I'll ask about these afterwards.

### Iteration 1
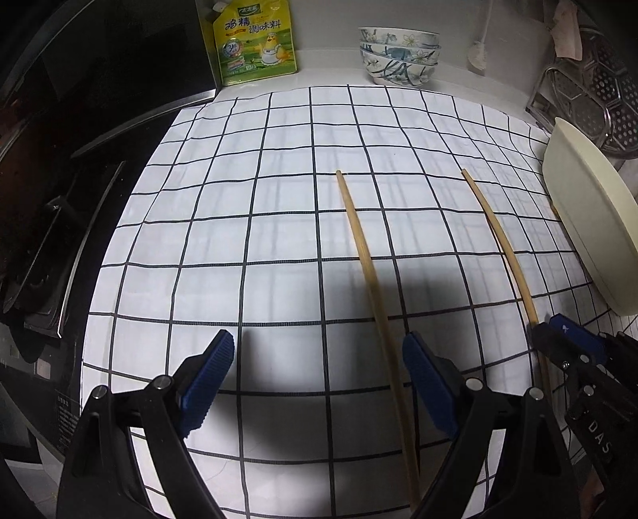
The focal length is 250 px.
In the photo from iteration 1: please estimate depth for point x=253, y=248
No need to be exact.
~16 centimeters

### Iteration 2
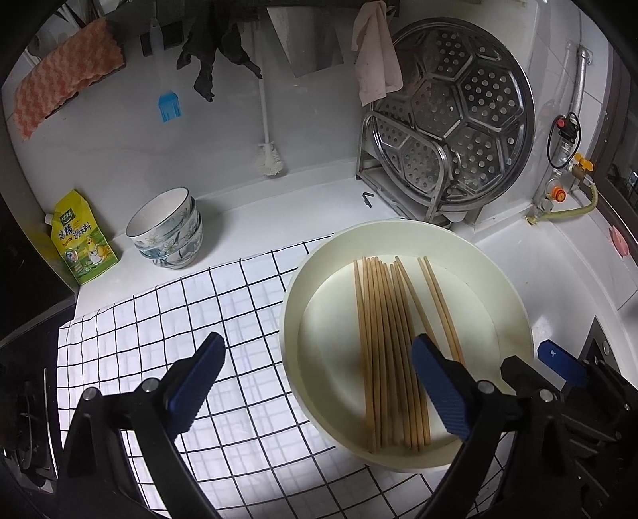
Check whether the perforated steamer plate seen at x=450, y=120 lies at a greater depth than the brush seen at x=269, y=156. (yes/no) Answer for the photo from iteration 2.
no
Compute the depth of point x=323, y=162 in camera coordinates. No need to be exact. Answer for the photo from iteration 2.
~48 centimeters
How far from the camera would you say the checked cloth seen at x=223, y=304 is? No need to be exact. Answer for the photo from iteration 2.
~32 centimeters
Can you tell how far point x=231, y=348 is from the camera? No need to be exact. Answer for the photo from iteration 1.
~11 centimeters
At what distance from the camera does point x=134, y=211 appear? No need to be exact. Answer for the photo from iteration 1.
~17 centimeters
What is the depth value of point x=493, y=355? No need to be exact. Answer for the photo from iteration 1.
~12 centimeters
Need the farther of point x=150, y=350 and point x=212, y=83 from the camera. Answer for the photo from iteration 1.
point x=212, y=83
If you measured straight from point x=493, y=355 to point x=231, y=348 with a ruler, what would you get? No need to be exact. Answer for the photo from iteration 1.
~16 centimeters
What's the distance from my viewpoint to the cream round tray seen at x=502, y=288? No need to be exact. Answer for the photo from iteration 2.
~26 centimeters
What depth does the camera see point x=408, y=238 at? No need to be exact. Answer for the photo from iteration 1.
~16 centimeters
